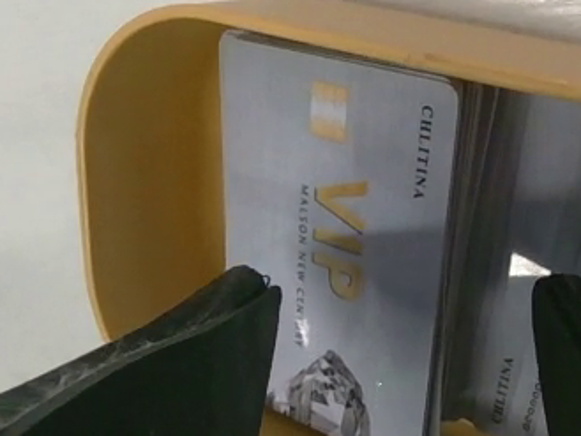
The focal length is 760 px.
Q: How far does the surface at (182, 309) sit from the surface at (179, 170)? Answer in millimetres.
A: 70mm.
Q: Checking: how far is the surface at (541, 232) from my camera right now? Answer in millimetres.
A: 147mm.
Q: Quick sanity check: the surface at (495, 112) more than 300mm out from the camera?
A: No.
